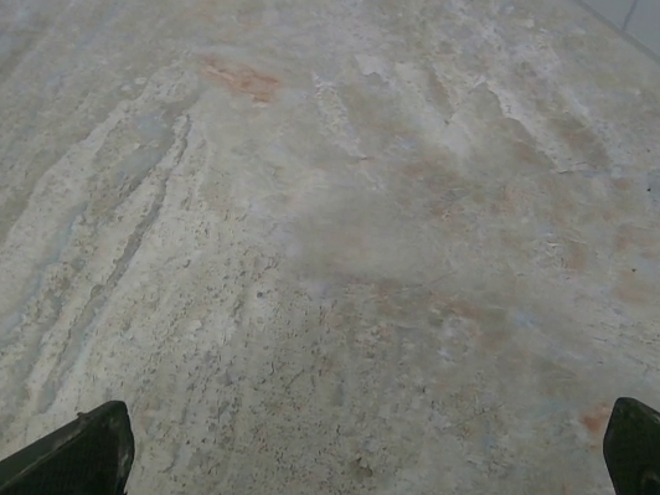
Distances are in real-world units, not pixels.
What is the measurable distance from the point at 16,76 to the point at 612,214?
283 millimetres

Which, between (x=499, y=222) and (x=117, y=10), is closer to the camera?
(x=499, y=222)

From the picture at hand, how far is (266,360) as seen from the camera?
14.7 cm

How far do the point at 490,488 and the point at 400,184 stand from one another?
10.8 centimetres

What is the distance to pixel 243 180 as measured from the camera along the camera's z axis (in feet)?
0.63

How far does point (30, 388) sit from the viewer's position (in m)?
0.15

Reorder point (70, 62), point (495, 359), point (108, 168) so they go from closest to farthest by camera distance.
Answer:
point (495, 359), point (108, 168), point (70, 62)

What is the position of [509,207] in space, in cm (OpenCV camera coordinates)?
(6.5, -1.4, 17.3)

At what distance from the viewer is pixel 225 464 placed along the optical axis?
0.427 ft

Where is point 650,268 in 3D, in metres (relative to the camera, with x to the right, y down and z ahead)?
(0.107, 0.007, 0.154)

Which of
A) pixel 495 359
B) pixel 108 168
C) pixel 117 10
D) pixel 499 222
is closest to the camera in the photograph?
pixel 495 359

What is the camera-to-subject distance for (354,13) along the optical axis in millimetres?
263

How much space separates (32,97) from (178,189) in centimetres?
10.8

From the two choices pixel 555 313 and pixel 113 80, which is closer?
pixel 555 313

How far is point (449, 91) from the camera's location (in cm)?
21.6

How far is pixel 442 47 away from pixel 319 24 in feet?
0.22

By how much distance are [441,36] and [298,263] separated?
0.15m

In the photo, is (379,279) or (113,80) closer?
(379,279)

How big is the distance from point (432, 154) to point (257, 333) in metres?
0.10

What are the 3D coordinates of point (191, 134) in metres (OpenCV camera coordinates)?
(-0.059, -0.048, 0.212)

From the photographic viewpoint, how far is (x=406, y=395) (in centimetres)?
13.6

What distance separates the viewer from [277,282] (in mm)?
163

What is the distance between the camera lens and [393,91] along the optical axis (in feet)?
0.72
